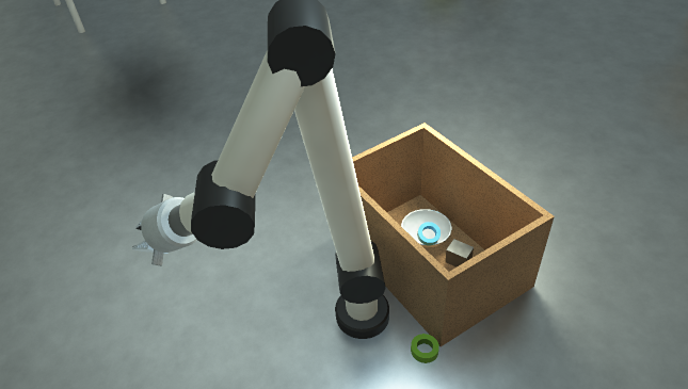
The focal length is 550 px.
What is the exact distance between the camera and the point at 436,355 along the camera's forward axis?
1.101 m

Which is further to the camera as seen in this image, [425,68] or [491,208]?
[425,68]

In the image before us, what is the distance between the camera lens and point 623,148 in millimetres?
1530

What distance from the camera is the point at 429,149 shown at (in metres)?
1.315

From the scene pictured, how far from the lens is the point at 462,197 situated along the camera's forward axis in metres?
1.284

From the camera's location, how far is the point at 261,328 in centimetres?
117.9

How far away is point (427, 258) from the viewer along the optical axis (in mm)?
1012

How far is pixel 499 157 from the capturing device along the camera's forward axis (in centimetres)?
153.6

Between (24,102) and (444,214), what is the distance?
60.51 inches

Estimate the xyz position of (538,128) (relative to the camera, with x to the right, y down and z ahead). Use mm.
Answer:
(557, -190, 1617)

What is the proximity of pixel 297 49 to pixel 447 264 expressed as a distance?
73.9 centimetres

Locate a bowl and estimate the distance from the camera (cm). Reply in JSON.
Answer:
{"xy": [422, 216], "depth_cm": 136.4}

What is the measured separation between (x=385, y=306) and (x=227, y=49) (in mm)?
1327

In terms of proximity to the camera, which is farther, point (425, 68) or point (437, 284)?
point (425, 68)

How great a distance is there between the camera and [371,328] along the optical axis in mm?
1127

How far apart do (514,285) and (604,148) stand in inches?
23.82

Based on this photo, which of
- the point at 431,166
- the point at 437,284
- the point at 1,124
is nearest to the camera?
the point at 437,284

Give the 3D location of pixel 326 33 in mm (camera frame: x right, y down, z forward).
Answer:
(-21, -201, 689)

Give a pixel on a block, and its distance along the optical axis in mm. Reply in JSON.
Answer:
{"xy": [458, 253], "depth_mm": 1240}
